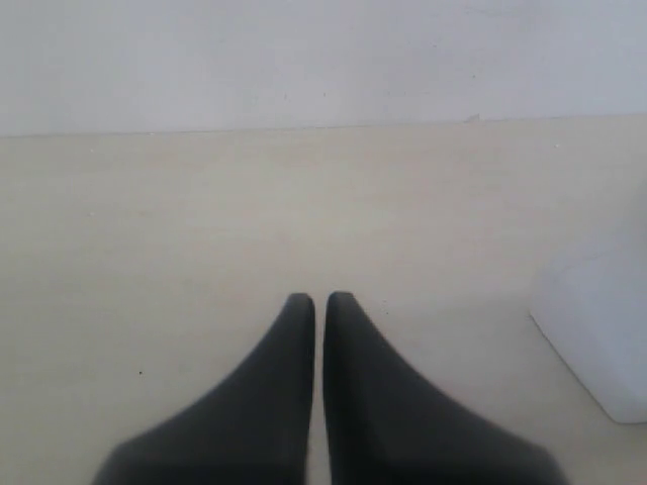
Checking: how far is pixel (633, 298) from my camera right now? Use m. around 0.312 m
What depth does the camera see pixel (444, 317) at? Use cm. around 39.0 cm
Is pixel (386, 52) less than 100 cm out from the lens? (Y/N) Y
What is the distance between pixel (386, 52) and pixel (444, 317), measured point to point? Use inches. around 15.5 in
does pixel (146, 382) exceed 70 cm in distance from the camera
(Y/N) N
